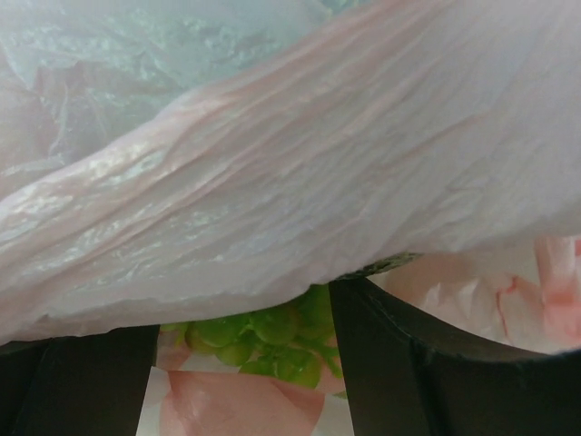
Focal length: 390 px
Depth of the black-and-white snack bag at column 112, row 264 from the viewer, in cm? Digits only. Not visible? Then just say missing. missing
Give the pixel coordinates of a crinkled pink plastic bag. Not visible? Then just say missing. column 259, row 181
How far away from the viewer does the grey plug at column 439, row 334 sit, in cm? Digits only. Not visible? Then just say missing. missing
